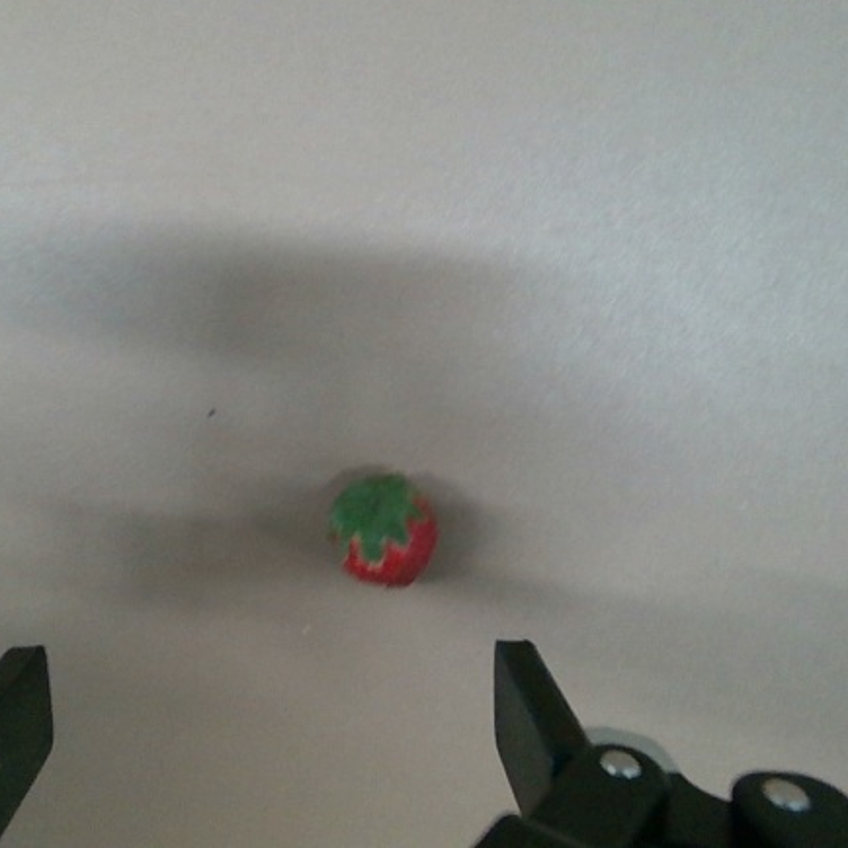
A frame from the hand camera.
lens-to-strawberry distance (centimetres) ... 21
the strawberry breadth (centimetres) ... 3
